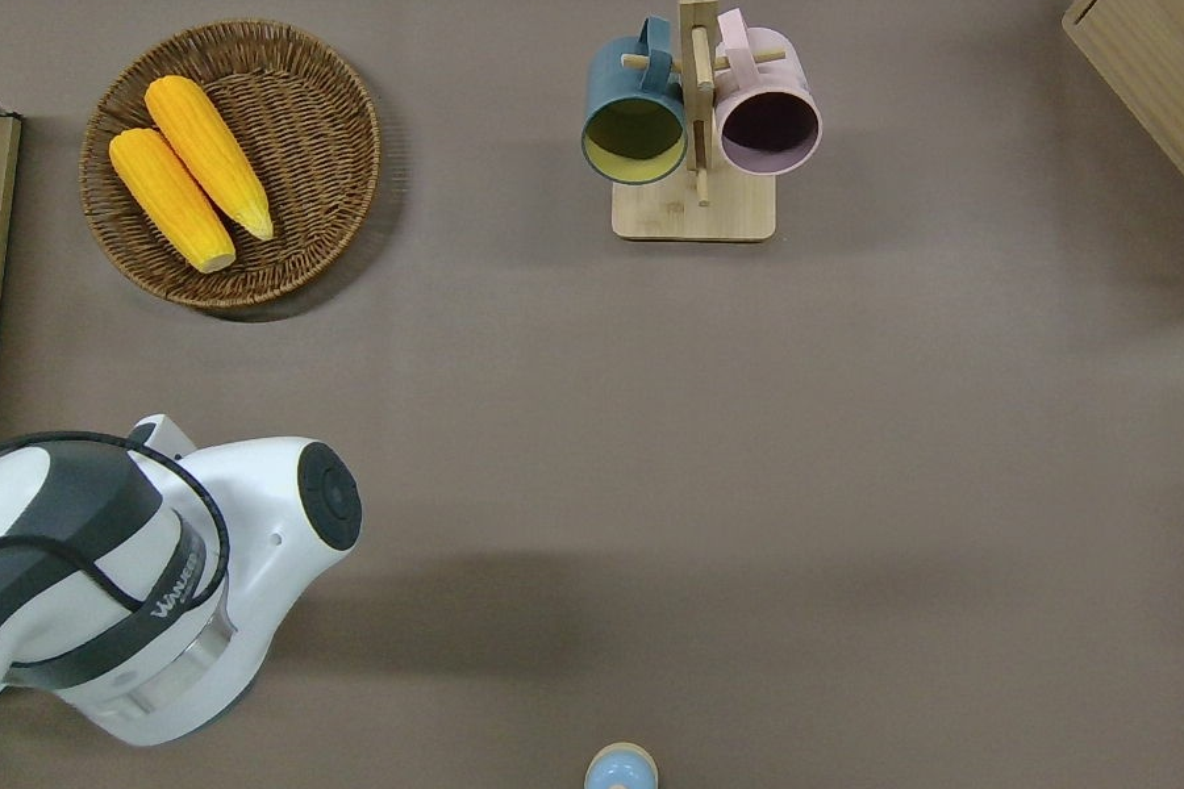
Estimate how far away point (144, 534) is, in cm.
45.0
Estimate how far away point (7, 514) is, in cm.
41.2
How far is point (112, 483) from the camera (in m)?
0.439
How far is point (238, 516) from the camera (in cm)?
52.4
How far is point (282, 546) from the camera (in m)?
0.518
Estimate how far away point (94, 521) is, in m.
0.424
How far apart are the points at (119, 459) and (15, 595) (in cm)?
7.5
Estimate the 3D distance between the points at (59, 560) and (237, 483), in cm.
11.8
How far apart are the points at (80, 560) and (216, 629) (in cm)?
8.5
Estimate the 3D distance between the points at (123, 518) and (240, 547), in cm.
8.7
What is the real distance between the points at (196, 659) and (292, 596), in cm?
6.1
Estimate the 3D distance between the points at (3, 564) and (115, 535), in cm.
4.3
